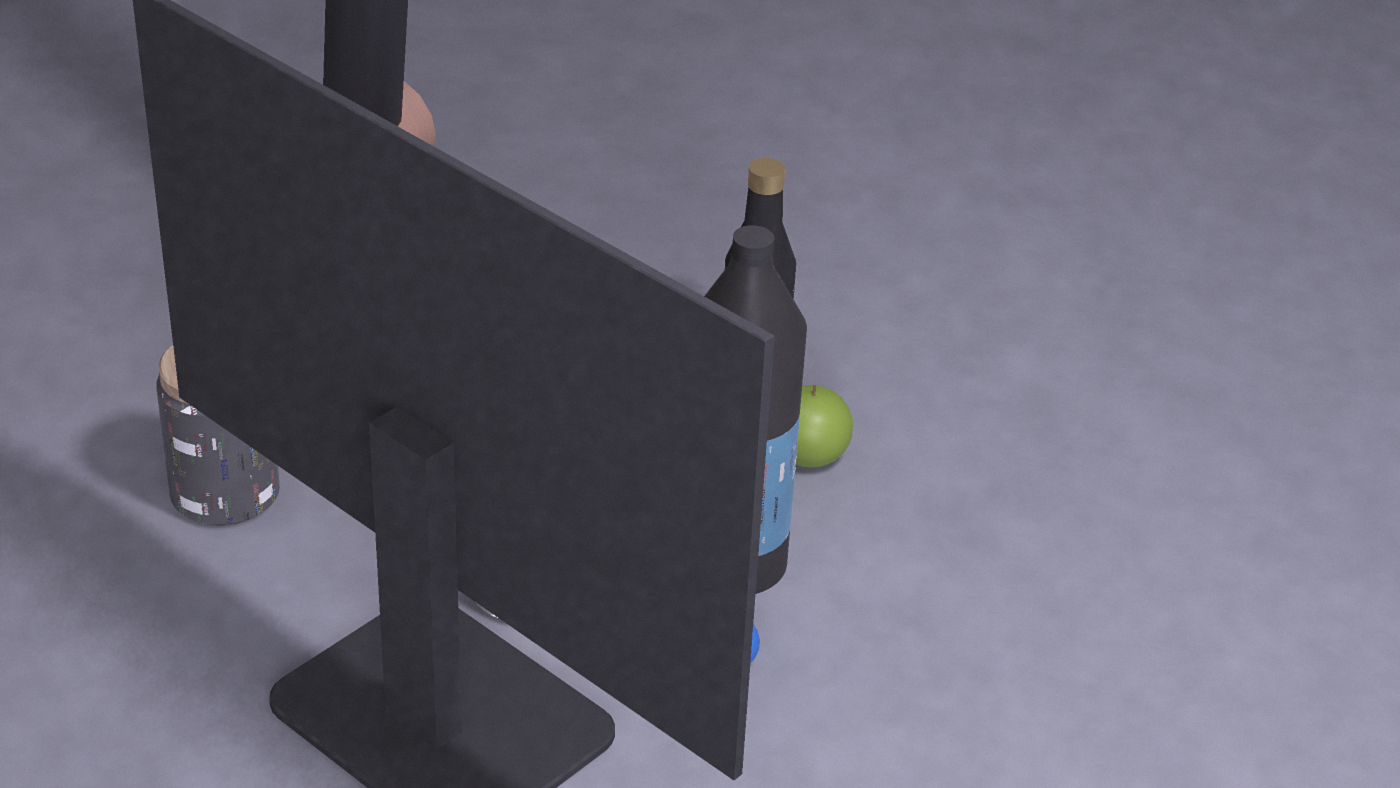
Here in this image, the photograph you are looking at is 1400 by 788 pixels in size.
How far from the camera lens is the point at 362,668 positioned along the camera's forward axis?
1.775 m

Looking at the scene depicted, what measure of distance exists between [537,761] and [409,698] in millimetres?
103

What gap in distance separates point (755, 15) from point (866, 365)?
0.646 metres

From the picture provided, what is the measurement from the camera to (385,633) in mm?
1688

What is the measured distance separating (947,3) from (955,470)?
83.1 cm

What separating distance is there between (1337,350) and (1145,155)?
0.352 metres

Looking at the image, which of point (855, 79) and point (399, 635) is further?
point (855, 79)

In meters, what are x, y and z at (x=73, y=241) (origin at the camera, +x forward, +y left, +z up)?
(2.223, 0.587, 0.143)

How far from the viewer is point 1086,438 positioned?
6.719 ft

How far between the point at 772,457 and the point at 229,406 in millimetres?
406

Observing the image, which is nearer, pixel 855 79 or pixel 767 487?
pixel 767 487

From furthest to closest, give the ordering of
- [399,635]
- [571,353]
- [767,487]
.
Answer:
[767,487]
[399,635]
[571,353]

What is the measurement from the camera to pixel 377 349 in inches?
62.19

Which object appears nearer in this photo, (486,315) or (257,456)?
(486,315)

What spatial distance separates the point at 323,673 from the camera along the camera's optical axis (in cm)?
176.9

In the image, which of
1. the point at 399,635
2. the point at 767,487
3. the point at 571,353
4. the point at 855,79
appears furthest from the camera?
the point at 855,79

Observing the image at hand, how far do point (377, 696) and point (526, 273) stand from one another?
1.509 ft

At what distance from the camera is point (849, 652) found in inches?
71.84

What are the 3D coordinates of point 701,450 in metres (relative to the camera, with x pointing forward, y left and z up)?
(1.385, -0.001, -0.033)

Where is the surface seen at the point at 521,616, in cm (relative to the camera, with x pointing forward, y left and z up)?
(160.3, 12.1, -15.0)

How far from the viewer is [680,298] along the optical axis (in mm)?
1336

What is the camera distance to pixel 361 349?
5.228ft

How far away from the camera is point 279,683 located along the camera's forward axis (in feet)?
5.772
